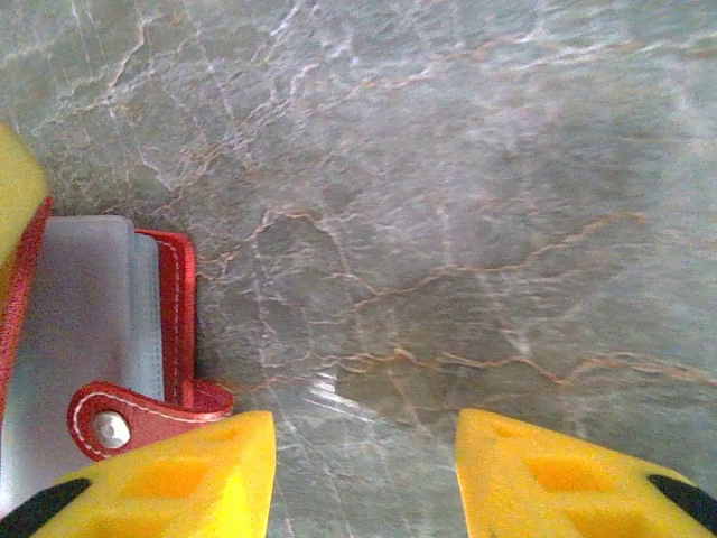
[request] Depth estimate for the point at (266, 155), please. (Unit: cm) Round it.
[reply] 10 cm
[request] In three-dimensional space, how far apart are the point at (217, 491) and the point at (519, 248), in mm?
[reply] 66 mm
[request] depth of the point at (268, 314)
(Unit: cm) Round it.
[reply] 11 cm
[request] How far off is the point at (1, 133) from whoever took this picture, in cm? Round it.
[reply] 7 cm
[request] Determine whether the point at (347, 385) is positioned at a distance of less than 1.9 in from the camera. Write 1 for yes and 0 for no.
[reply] 0
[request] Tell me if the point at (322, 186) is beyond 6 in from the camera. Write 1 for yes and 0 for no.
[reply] 0
